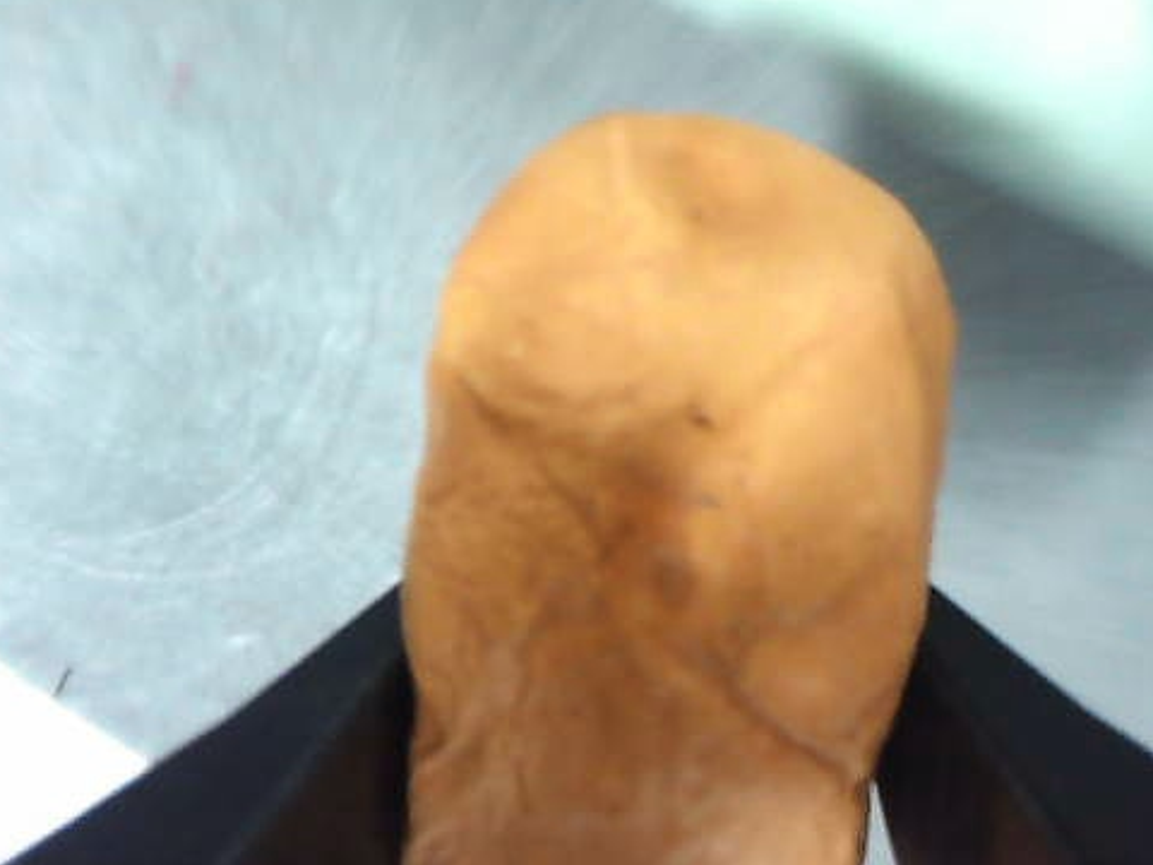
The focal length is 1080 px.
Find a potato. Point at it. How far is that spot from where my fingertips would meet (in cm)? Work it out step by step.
Where the fingertips would meet: pixel (652, 588), depth ≈ 12.3 cm
Potato: pixel (673, 498), depth ≈ 9.0 cm
Ahead = object depth - fingertip depth = 9.0 - 12.3 = -3.3 cm
Right of the fingertips ≈ 0.1 cm
Down from the fingertips ≈ -1.5 cm
Total distance = sqrt(ahead^2 + right^2 + down^2) = sqrt((-3.3)^2 + 0.1^2 + (-1.5)^2) = 3.6 cm
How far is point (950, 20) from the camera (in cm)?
12.8
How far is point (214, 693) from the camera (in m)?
0.243
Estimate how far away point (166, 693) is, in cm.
24.6
